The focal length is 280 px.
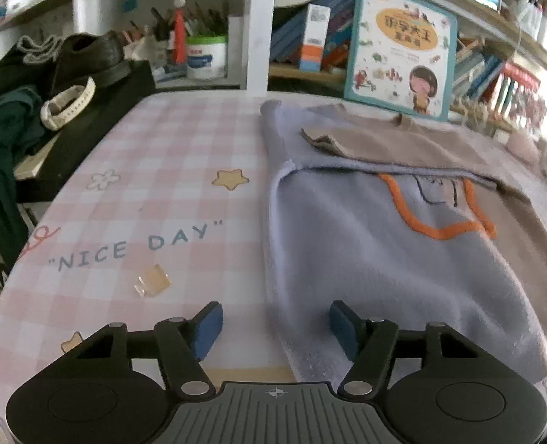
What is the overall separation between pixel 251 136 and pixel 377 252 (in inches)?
8.65

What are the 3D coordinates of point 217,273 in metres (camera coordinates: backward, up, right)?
(-0.186, -0.035, -0.039)

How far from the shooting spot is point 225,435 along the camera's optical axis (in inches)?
1.66

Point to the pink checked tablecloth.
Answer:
[147,162]

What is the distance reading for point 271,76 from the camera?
1.674 ft

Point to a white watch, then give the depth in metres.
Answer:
(67, 103), 0.320 metres

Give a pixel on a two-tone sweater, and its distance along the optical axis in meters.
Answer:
(370, 266), 0.180 meters

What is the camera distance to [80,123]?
0.303m

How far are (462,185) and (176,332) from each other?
34.7 cm

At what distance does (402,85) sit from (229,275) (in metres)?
0.525

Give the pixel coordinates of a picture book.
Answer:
[399,50]

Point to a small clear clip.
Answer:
[152, 281]

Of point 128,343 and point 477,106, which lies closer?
point 128,343

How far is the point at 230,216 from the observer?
22.9 centimetres

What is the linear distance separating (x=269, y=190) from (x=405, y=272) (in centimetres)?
13.1

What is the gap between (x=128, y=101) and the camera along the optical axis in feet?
1.283

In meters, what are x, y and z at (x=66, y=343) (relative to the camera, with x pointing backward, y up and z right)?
(-0.131, -0.076, -0.137)

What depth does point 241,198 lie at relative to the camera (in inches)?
9.74

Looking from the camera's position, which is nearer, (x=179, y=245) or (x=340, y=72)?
(x=179, y=245)

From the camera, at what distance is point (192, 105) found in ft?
1.388

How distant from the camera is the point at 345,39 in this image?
0.498 m

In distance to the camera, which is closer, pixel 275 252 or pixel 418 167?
pixel 275 252
